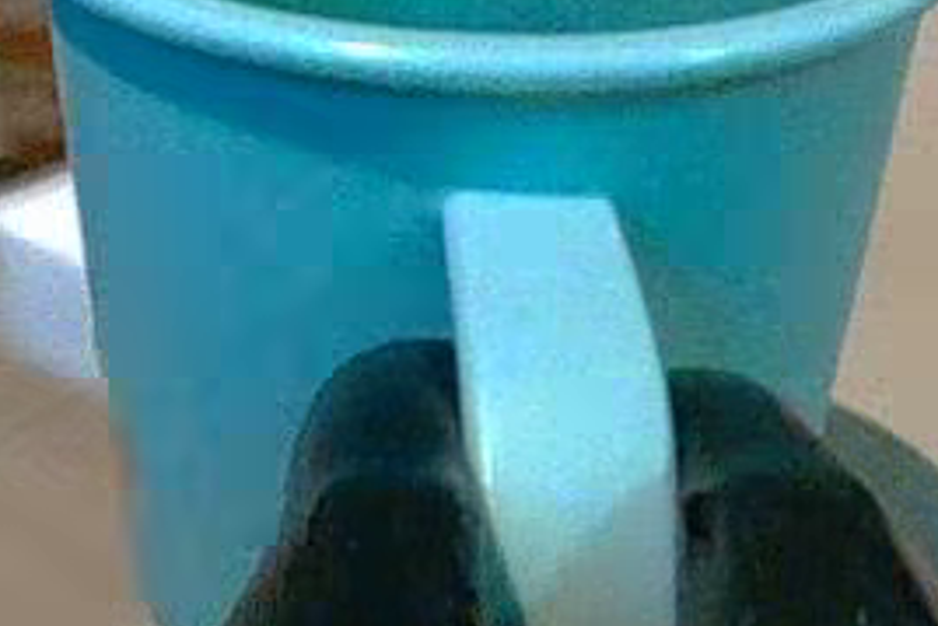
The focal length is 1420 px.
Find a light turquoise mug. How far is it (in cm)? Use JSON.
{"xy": [502, 61], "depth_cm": 9.4}
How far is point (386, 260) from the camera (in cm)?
10.7
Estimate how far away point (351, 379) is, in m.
0.092
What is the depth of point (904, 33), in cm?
12.1
